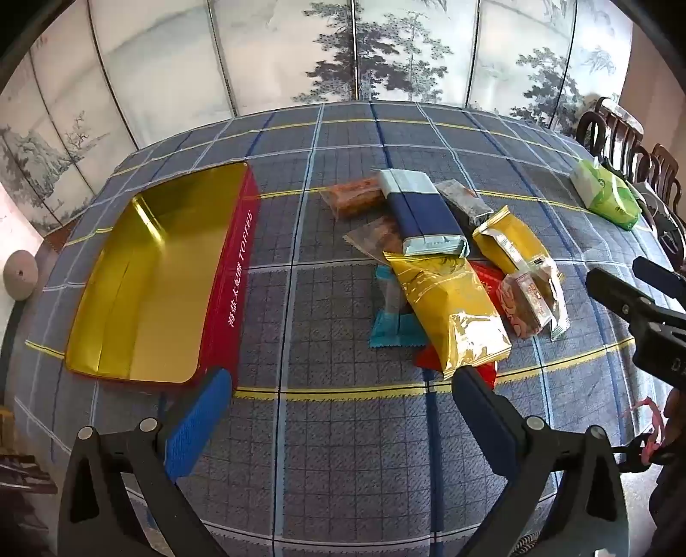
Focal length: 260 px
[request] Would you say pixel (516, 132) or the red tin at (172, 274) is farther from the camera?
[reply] Pixel (516, 132)
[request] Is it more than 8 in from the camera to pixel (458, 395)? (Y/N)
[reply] N
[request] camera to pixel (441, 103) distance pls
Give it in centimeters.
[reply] 82.5 cm
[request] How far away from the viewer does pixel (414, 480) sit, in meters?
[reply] 0.131 m
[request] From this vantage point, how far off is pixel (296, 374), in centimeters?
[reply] 17.5 cm
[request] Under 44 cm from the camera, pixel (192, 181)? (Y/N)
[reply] Y
